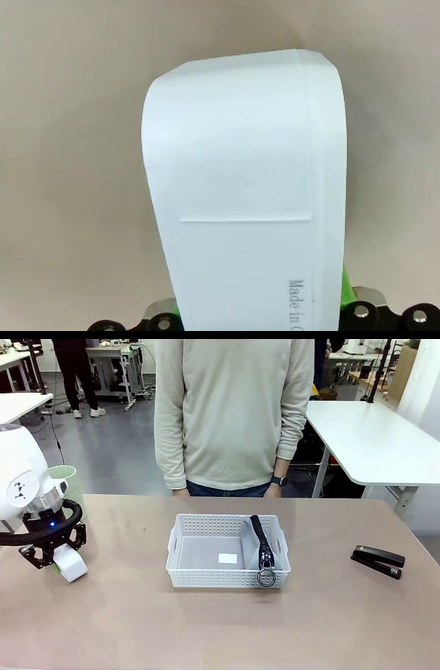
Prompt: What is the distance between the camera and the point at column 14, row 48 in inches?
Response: Somewhere near 6.0 inches.

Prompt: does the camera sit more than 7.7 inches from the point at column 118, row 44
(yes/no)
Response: No

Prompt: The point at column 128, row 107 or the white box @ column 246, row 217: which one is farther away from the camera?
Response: The more distant is the point at column 128, row 107.

